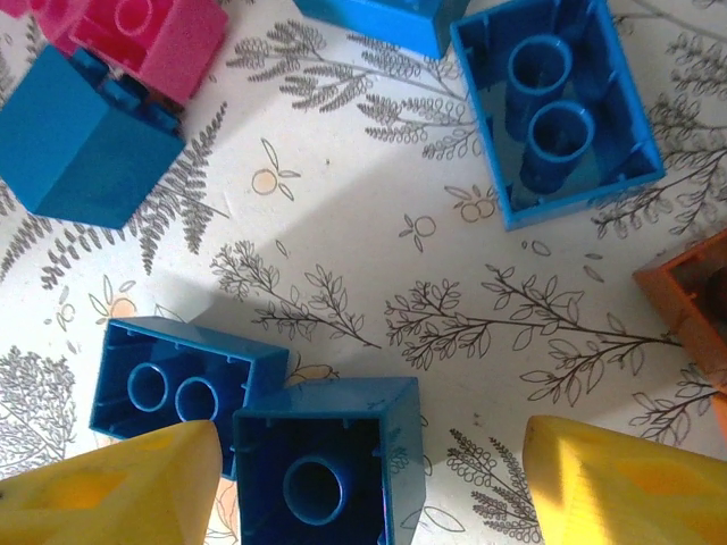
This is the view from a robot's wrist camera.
sideways offset of the blue brick seen at [86, 150] from fingertips:
0.077 metres to the left
sideways offset of the pink brick seen at [165, 42] from fingertips:
0.057 metres to the left
sideways offset of the blue lego seen at [566, 135] from fingertips:
0.045 metres to the right
EE-frame vertical error the blue lego seen at [566, 135]:
0.057 metres up
